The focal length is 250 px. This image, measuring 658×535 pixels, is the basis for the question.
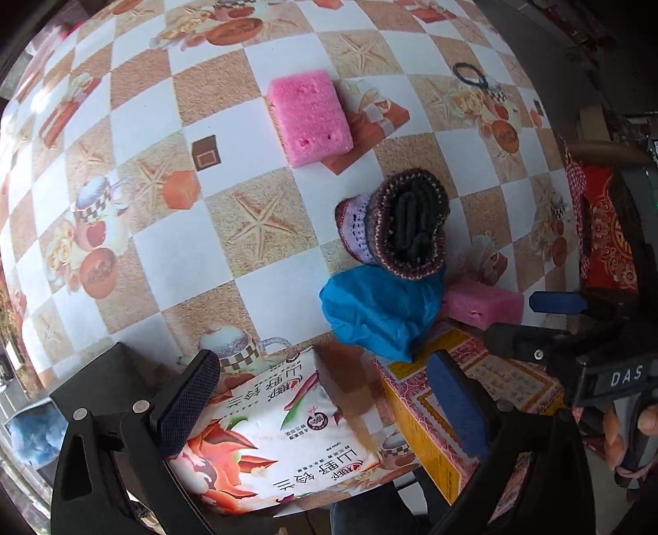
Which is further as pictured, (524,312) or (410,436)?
(524,312)

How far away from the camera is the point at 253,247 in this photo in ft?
0.57

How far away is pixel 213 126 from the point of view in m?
0.15

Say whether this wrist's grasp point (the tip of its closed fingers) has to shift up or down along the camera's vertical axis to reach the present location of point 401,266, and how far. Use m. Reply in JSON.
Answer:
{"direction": "up", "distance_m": 0.042}

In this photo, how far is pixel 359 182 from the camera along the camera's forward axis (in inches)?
7.03

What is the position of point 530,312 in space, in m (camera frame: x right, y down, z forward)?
(0.260, 0.040, 0.236)

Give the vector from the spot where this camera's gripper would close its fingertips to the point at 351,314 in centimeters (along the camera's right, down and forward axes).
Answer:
(1.7, -1.5, 2.0)

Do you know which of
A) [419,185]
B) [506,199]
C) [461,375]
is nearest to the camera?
[461,375]

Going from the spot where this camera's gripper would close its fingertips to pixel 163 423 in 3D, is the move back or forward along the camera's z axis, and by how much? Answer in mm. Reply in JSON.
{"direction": "back", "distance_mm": 71}

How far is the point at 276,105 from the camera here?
141mm

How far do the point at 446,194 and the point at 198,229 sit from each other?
161mm

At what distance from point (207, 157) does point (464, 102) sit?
0.25m

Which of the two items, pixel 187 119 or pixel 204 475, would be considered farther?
pixel 187 119

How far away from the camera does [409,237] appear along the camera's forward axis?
0.12 metres

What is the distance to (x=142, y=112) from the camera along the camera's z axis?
0.443ft

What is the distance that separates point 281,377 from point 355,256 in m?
0.10

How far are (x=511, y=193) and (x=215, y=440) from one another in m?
0.34

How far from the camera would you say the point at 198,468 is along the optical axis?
12.4 centimetres

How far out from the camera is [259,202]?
0.17 meters

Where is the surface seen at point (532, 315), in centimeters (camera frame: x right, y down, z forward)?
(26.7, 4.4, 23.8)

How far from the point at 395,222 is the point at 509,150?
0.739 ft

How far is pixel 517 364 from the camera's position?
0.12 meters

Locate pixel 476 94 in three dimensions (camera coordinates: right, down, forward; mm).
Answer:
(167, -204, 180)

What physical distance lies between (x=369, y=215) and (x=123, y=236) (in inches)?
7.23

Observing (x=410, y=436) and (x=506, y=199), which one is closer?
(x=410, y=436)

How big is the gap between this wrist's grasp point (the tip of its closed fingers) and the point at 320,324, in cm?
6.0

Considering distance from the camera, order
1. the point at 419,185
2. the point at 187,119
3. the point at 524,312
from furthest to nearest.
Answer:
1. the point at 524,312
2. the point at 187,119
3. the point at 419,185
